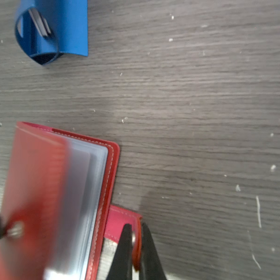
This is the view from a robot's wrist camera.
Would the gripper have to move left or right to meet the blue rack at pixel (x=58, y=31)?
left

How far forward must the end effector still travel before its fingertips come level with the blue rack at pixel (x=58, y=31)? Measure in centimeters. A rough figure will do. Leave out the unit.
7

